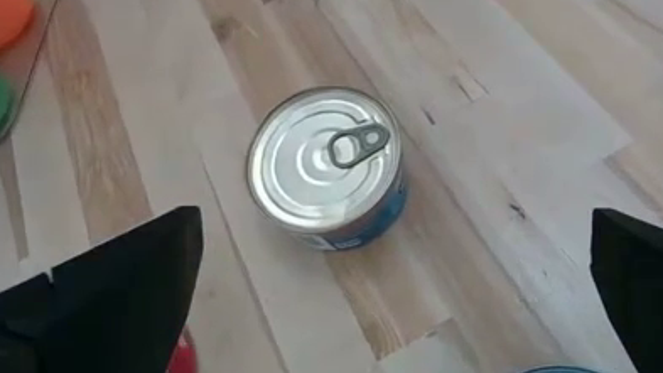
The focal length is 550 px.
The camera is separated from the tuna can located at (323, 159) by 293 mm.
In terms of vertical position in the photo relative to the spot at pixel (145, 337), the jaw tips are further up.
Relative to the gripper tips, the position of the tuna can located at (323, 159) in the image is higher.
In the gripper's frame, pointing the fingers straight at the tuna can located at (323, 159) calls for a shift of 23 mm left and 59 mm down.
